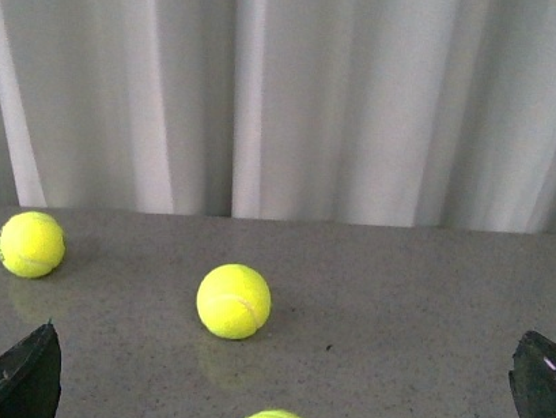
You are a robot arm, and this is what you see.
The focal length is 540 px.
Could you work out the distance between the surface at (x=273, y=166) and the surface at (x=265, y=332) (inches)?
approximately 8.9in

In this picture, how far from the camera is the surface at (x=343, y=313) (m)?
approximately 0.544m

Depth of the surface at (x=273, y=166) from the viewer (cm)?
approximately 66.3cm

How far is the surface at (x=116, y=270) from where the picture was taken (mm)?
approximately 582mm

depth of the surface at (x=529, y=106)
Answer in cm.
approximately 64.2cm

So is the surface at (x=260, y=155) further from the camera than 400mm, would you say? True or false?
true

